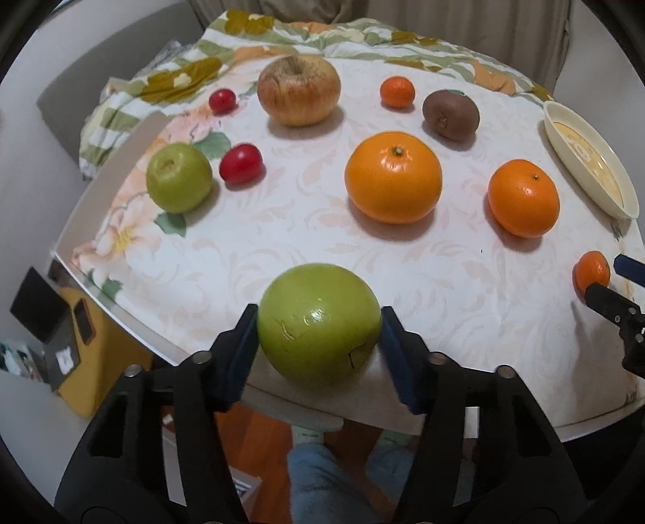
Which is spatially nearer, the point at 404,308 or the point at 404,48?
the point at 404,308

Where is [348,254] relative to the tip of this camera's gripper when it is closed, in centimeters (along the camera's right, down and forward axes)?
(1.7, -3.0, 1.7)

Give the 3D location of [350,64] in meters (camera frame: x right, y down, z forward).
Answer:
(0.041, -0.253, 0.275)

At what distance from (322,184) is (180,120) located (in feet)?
0.715

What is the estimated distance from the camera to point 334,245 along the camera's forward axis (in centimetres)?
15.1

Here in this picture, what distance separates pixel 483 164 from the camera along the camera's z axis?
174 millimetres

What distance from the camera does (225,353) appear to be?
0.253ft

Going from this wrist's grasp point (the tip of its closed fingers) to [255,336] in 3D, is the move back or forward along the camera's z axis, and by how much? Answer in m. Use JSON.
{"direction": "back", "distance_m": 0.031}

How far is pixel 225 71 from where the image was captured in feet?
2.242

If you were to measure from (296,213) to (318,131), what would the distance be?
3.53 inches

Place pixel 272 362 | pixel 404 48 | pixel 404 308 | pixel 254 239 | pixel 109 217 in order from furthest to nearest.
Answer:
pixel 404 48 > pixel 109 217 > pixel 254 239 > pixel 404 308 > pixel 272 362

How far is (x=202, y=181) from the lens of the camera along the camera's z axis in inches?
6.24

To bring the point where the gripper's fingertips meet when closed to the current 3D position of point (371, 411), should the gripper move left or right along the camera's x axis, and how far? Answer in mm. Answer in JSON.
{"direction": "right", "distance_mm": 25}

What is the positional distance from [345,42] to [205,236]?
0.898 metres

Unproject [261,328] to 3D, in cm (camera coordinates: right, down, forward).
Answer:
(-2.4, 3.3, 9.3)

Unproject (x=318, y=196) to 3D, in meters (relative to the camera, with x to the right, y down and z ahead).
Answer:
(-0.002, -0.035, 0.169)

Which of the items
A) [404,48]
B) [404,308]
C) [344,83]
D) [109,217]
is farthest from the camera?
[404,48]

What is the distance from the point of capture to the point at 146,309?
0.127m

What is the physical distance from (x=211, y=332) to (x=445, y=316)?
13.3cm

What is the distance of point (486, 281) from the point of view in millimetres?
130

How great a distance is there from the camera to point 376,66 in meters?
0.269

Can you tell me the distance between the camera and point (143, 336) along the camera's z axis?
0.098 meters

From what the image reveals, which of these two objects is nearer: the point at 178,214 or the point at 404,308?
the point at 404,308

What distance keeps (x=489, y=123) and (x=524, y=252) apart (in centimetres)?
15.9

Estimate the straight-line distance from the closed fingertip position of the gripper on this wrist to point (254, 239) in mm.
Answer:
65

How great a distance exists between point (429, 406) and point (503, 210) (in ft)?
0.431

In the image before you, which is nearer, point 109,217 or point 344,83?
point 109,217
